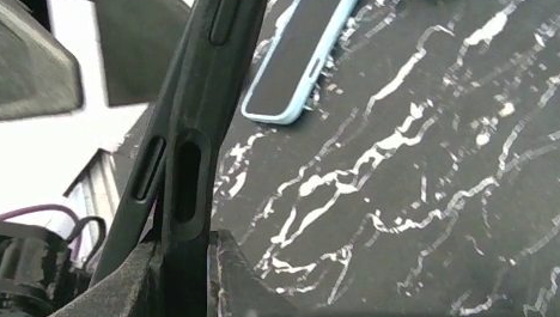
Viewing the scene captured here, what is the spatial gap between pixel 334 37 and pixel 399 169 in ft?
0.526

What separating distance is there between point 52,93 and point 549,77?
0.948ft

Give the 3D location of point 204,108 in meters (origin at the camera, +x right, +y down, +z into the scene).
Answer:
(-0.016, -0.011, 0.110)

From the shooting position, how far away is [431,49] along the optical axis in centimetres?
39.1

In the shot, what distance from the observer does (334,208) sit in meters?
0.379

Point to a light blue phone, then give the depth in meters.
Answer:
(302, 48), 0.484 meters

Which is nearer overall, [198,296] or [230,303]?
[230,303]

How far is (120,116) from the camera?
2.336 feet

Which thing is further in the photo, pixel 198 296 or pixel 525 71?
pixel 525 71

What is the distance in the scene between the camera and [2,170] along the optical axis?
2.229 feet

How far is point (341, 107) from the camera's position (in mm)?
429

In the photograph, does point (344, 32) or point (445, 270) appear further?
point (344, 32)

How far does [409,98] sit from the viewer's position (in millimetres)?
382

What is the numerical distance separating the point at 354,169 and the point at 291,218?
62 mm

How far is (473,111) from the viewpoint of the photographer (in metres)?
0.341

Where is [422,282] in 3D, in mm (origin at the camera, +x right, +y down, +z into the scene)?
(81, 72, 307)

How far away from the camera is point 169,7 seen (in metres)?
0.209

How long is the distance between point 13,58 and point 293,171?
320 mm
